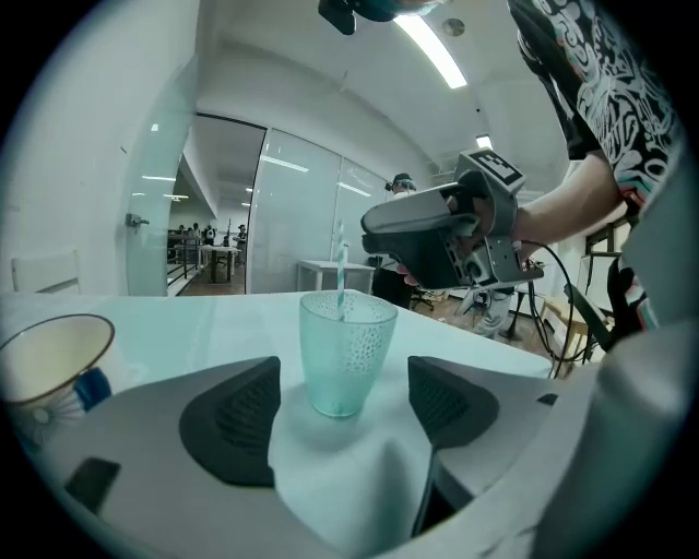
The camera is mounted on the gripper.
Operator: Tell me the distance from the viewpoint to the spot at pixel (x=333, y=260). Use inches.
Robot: Roughly 90.2 in.
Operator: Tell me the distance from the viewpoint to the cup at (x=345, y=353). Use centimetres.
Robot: Looks like 9.9 cm.
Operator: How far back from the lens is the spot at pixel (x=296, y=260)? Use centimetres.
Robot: I'd estimate 194.0 cm.
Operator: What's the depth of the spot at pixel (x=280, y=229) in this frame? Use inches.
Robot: Estimated at 68.9 in.
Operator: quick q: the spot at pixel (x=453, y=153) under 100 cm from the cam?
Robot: no
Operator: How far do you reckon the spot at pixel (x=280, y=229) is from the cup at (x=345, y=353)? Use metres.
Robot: Roughly 1.919 m.
